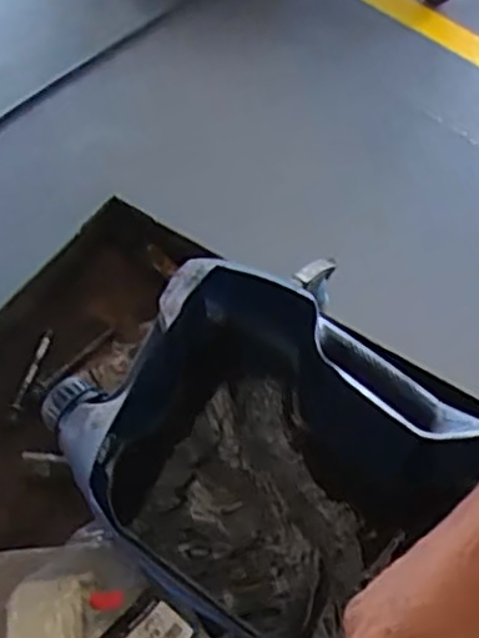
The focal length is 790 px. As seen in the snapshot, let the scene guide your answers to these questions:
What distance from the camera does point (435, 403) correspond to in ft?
1.843

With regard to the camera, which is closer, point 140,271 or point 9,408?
point 9,408

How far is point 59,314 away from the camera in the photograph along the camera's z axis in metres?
0.678

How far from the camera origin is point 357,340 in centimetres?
60.0

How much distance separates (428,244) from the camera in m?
2.016

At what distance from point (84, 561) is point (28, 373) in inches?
6.49

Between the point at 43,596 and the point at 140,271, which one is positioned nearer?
the point at 43,596

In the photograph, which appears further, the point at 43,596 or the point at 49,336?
the point at 49,336

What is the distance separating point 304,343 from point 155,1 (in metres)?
2.015

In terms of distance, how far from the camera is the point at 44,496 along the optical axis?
23.80 inches

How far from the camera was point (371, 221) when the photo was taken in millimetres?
1982

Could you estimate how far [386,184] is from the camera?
6.500 ft

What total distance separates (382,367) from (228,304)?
0.442 feet

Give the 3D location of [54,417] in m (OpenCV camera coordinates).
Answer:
(-0.131, 0.071, 0.577)

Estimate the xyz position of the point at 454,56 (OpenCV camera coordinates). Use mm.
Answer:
(621, -756, 2233)

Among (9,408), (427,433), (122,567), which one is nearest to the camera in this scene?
(427,433)

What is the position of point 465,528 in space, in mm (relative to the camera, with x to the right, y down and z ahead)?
(90, 83, 305)

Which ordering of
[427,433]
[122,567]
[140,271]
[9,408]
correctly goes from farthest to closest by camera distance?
[140,271]
[9,408]
[122,567]
[427,433]

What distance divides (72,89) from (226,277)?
1.498m

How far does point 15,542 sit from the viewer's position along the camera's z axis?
59.6 centimetres

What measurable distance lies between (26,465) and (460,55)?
2041 millimetres

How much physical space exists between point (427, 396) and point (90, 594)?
0.905ft

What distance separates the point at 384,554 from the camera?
56.1 centimetres
